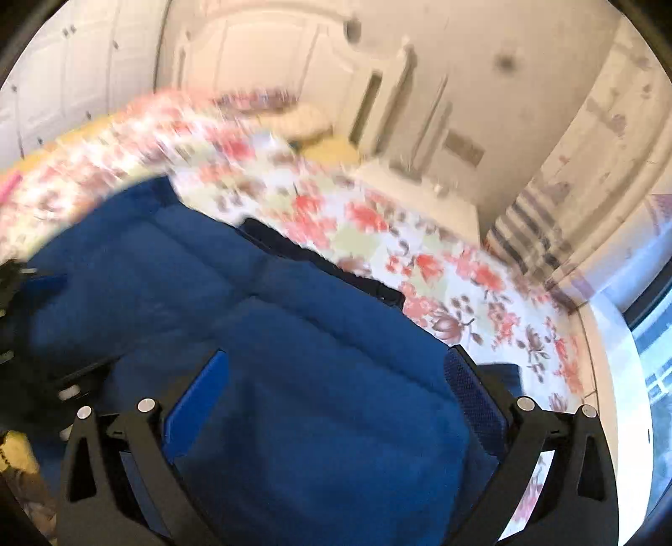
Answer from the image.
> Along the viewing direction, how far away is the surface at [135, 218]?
Approx. 21.3 cm.
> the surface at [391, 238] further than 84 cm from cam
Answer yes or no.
No.
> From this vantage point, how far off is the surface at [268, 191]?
Approx. 37.9 cm.
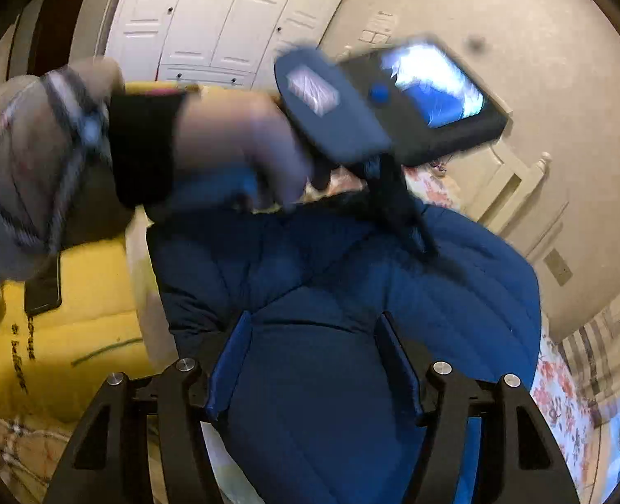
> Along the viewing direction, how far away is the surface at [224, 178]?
Approx. 12.0 cm.
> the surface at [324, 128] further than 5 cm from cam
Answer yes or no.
Yes.
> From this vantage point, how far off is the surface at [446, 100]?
Approx. 10.0 cm.
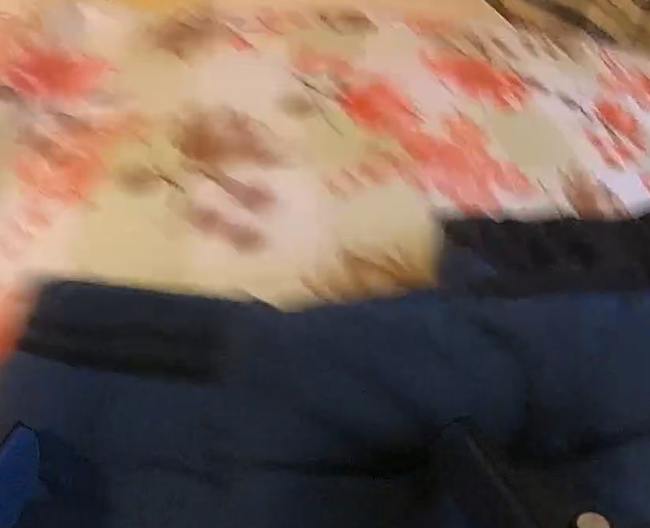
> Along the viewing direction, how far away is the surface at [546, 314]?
Approx. 12.1 cm.
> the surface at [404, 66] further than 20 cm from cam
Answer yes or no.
Yes.
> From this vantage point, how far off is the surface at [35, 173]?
Approx. 22.2 cm.
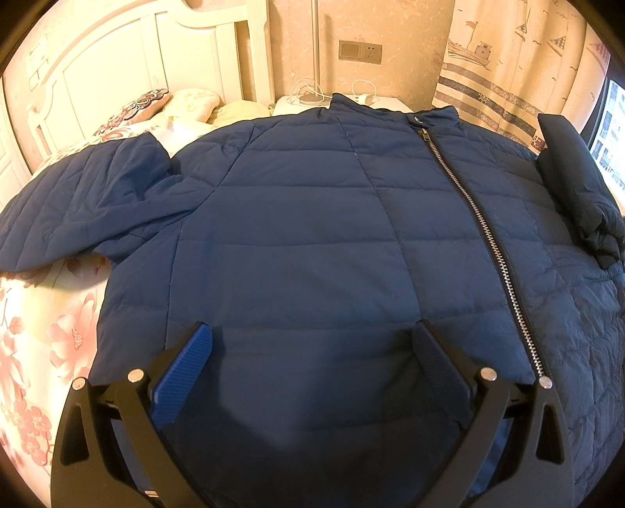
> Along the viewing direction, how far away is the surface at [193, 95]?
Approx. 65.3 cm.
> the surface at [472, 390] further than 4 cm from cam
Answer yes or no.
Yes.
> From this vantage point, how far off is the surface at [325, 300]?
Approx. 11.1 cm.
